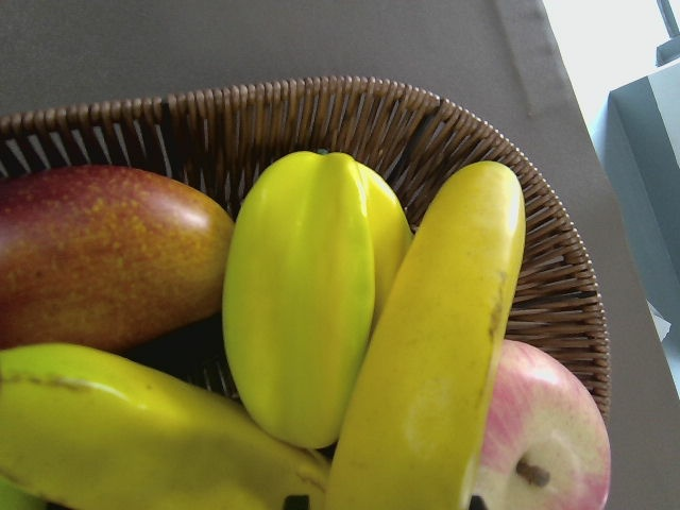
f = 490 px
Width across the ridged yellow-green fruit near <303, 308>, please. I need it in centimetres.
4.6
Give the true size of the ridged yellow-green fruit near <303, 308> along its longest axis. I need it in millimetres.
81
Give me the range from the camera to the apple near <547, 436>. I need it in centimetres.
14.6
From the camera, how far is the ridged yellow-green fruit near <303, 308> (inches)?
5.1
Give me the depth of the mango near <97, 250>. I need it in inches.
5.3
